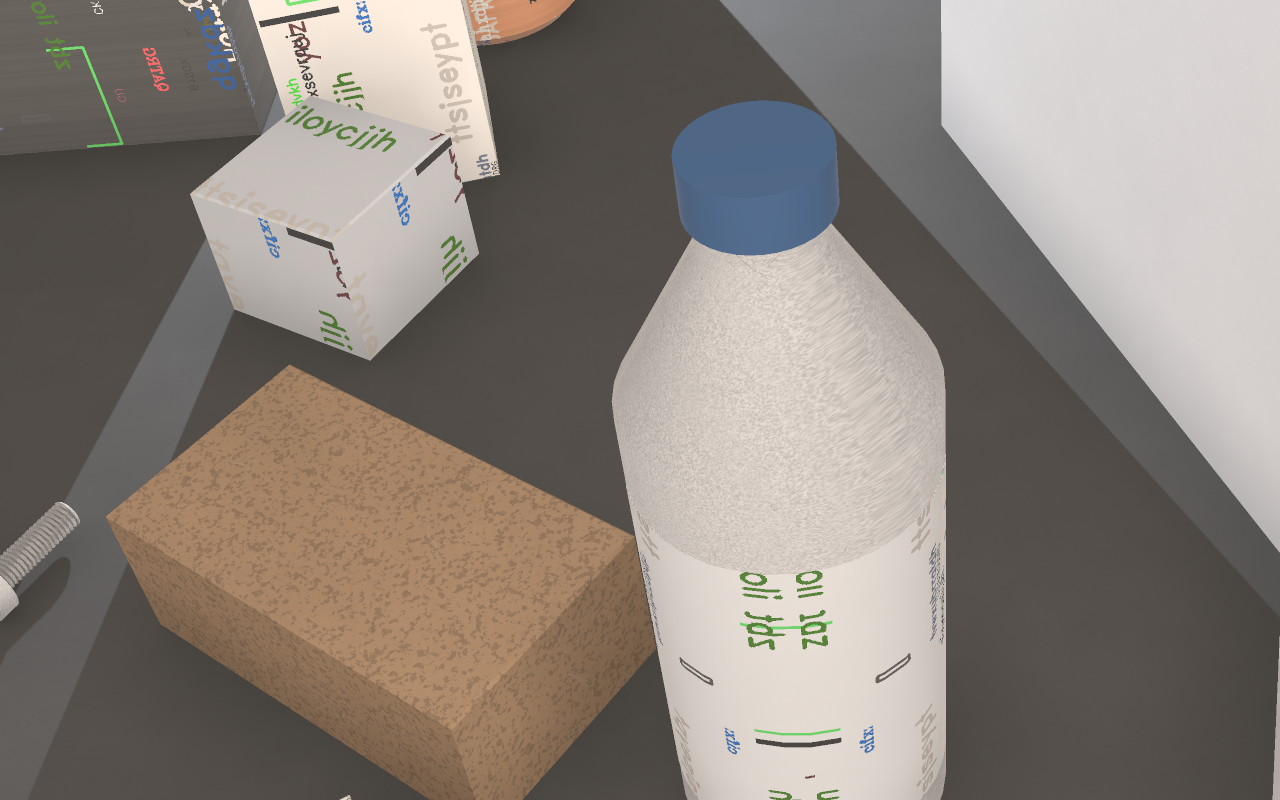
Operator: How distant is the spot at x=824, y=443 from the bottle seen at x=787, y=483 in millimetres?
Robot: 10mm
Operator: what is distance of the spot at x=611, y=247 to the camera
Measure in millimetres.
Robot: 609mm
Operator: Could you estimate how far the bolt seen at x=32, y=551 is from the camera in millimetres?
Robot: 518mm
Operator: the depth at the box seen at x=391, y=588 in millimetres?
Robot: 438mm
Operator: Which one is more distant from the lens: the bottle seen at x=787, y=483 or the spot at x=286, y=187?
Robot: the spot at x=286, y=187
Operator: Between the spot at x=416, y=161 and the spot at x=738, y=508, which is at greater depth?
Robot: the spot at x=416, y=161
